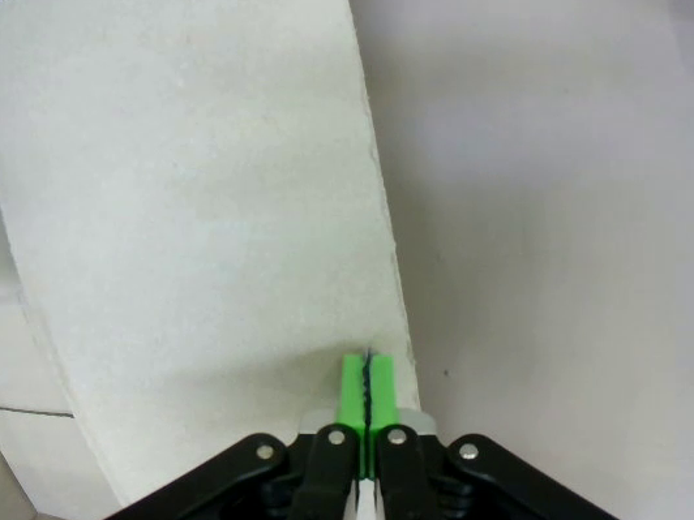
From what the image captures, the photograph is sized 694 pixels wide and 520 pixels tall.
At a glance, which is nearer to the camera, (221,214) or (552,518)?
(552,518)

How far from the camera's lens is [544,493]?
0.082m

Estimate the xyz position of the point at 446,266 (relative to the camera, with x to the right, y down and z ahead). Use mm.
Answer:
(46, 3, 214)

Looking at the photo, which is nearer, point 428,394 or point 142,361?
point 142,361

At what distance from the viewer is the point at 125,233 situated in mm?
126

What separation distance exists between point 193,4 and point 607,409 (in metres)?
0.269

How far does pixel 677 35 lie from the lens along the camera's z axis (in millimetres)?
164

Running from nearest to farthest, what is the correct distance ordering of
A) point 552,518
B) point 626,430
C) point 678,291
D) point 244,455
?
1. point 552,518
2. point 244,455
3. point 678,291
4. point 626,430

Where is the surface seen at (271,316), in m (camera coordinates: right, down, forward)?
(-0.022, 0.017, 0.137)

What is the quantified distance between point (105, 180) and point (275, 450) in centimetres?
8.8

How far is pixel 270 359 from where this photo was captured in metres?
0.140

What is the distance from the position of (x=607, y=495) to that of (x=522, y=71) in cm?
26.0

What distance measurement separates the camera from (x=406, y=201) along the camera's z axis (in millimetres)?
208

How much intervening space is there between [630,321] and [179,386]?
21.2cm

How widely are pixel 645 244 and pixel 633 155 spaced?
4.4 cm

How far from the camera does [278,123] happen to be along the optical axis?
123 mm

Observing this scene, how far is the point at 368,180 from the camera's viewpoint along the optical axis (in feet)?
0.422

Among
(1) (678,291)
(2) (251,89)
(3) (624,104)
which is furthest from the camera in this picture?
(1) (678,291)

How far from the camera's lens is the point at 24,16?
10.5cm

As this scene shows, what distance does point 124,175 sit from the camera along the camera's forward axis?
12.2 cm

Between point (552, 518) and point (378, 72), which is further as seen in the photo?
point (378, 72)

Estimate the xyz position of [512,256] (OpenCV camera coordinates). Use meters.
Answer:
(0.077, -0.002, 0.208)
